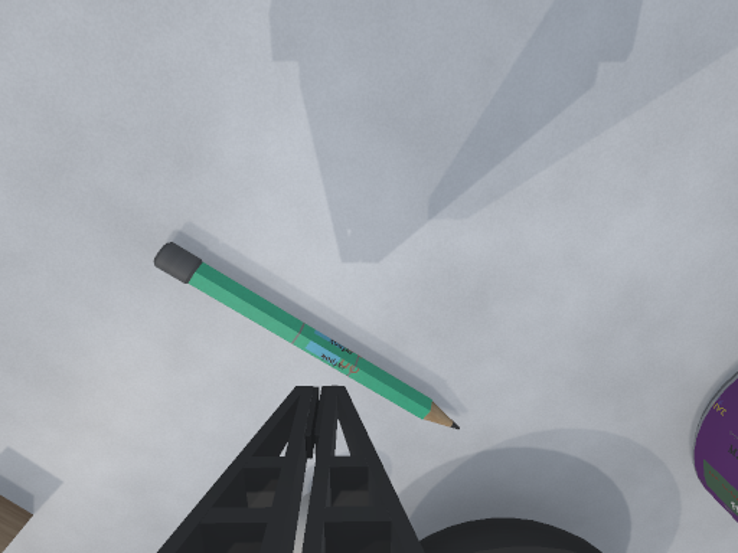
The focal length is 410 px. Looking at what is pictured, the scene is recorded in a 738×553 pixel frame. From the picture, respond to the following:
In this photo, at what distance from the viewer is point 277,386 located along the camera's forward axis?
15.0 cm

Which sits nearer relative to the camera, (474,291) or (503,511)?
(474,291)

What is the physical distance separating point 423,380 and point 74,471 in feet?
0.46

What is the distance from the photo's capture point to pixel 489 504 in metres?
0.17

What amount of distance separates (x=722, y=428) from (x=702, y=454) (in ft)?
0.05

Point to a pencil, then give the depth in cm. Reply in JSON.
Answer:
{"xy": [296, 331], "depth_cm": 13.3}

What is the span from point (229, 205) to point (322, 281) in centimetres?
3.8

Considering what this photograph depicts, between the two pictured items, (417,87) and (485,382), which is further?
(485,382)

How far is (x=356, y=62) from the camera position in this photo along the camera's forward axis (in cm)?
11.4

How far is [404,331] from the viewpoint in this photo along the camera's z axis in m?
0.14

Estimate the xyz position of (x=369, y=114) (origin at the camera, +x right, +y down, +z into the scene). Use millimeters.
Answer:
(0, -47, 119)

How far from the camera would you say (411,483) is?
16.8cm

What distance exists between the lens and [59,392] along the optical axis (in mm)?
148

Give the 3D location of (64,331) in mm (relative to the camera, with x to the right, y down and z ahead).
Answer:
(-104, 19, 140)

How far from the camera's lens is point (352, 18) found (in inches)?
4.36

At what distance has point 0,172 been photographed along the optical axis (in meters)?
0.12

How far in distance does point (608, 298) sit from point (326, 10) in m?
0.13
